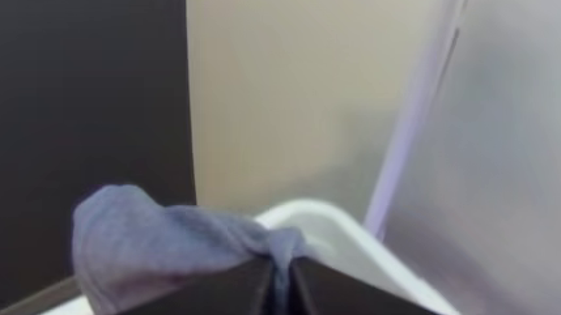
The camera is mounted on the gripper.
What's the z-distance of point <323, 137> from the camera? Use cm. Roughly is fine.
70 centimeters
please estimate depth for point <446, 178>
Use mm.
560 millimeters
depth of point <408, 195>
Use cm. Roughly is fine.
63 centimeters
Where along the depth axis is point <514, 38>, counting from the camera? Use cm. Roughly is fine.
41 centimeters
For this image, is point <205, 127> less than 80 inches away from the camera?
Yes
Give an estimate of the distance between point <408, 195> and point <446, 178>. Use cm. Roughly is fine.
8 centimeters
